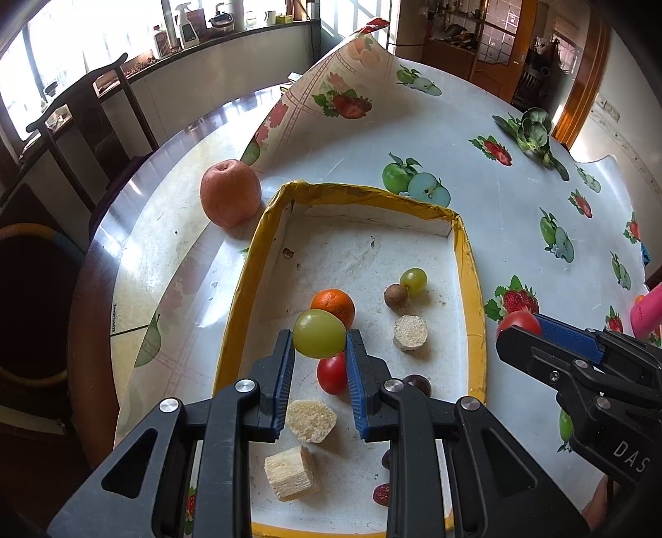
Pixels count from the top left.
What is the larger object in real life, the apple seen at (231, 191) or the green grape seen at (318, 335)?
The apple.

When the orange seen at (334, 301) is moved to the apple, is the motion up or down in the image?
Up.

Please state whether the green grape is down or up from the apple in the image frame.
Down.

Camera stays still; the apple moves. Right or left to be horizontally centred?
Right.

